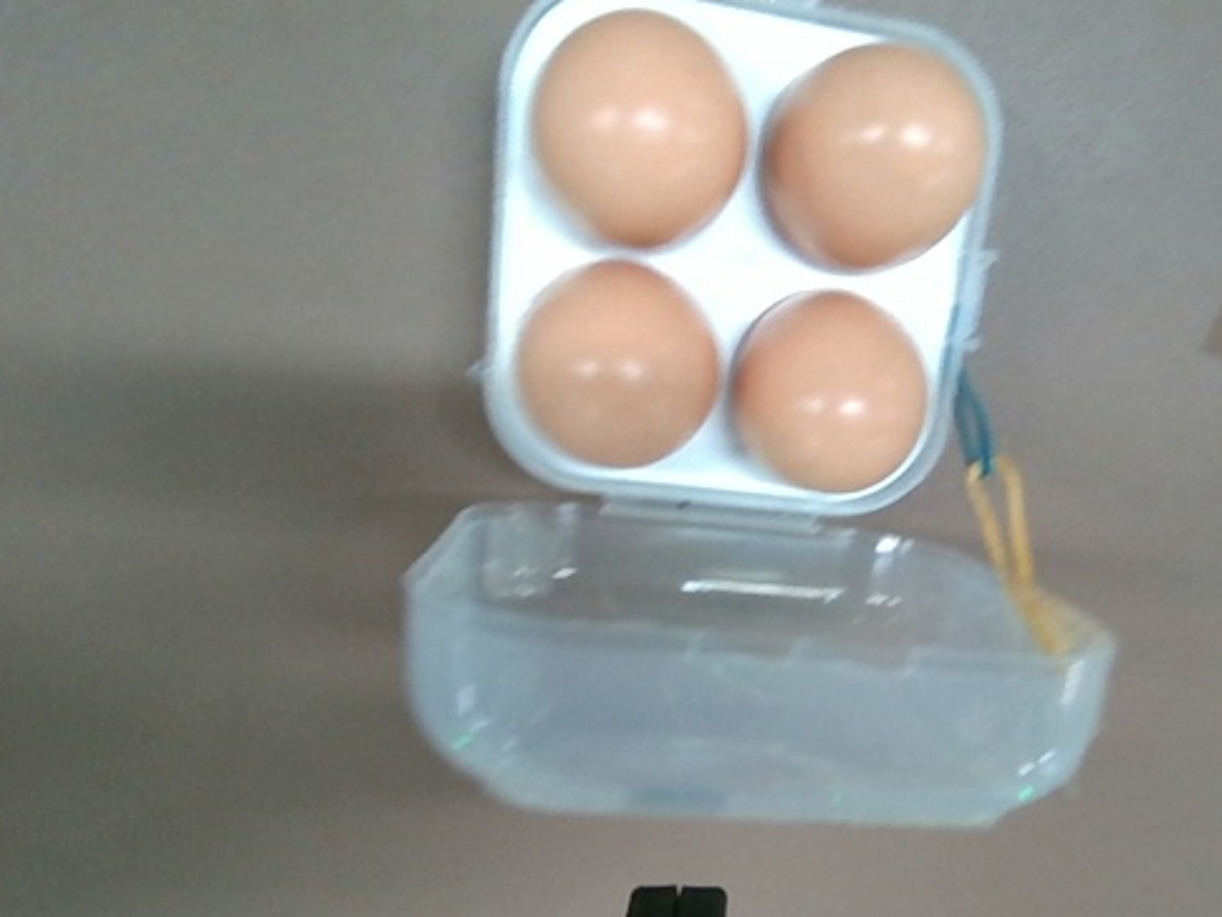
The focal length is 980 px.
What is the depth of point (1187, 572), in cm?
27.9
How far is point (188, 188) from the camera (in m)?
0.21
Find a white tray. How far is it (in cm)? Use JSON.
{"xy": [728, 284], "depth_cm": 20.8}
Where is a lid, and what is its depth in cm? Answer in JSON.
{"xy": [758, 678], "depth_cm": 14.9}
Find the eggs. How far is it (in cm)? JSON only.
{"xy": [637, 122], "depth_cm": 18.0}
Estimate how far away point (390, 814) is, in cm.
26.8
